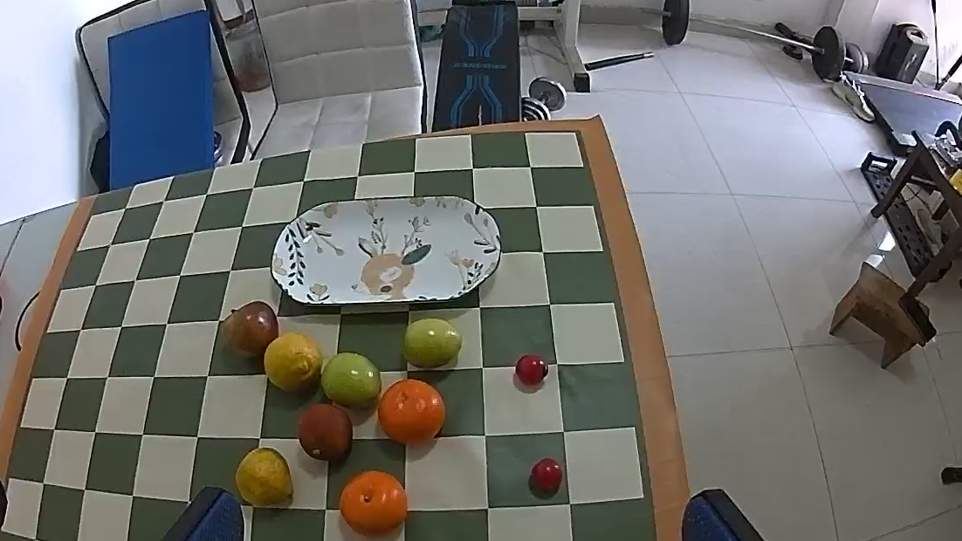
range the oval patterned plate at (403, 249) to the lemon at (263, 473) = 31 cm
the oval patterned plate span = 27 cm
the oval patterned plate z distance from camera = 64 cm
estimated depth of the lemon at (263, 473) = 47 cm
